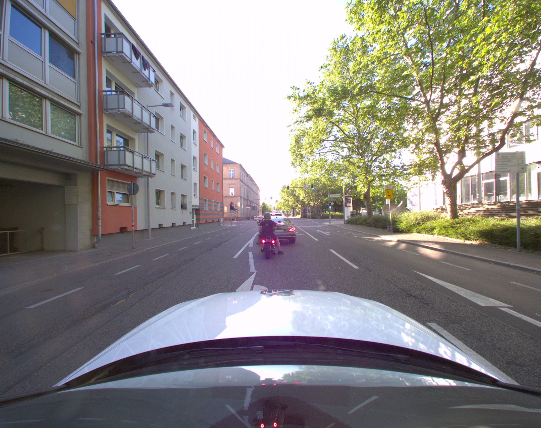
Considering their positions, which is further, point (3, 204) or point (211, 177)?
point (211, 177)

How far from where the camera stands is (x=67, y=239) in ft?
29.3

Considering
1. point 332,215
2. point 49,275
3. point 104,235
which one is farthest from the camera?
point 332,215

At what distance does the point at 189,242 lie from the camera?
12.1m

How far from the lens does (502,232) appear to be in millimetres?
8059

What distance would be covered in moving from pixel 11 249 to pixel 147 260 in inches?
264

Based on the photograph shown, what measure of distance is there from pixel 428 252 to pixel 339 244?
343cm

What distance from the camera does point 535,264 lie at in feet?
18.4

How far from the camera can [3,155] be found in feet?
21.2

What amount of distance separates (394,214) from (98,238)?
18441 millimetres

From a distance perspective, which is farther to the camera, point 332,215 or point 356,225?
point 332,215

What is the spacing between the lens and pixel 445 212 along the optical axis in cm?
1294

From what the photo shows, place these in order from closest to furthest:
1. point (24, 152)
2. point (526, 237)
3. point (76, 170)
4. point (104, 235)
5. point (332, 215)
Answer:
point (24, 152) → point (526, 237) → point (76, 170) → point (104, 235) → point (332, 215)

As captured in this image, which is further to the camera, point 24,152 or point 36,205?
point 36,205

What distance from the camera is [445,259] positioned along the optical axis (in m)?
6.70

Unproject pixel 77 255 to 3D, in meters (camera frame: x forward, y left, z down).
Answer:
(8.20, 7.99, 1.70)

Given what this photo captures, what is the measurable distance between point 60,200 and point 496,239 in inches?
733

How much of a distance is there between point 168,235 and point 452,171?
60.7 feet

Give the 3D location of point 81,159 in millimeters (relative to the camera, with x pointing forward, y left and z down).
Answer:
(9090, 8635, -2339)

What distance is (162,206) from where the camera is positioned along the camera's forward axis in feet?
50.4

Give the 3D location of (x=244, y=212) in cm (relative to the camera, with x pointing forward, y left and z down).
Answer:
(5547, 806, -20)

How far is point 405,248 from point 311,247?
161 inches

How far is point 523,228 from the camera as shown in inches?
299
